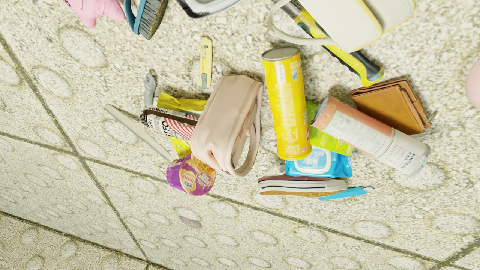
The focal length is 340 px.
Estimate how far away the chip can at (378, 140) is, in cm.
66.0
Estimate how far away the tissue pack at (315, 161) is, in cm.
79.0
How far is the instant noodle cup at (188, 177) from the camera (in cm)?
89.7
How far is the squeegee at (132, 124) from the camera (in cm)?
88.7
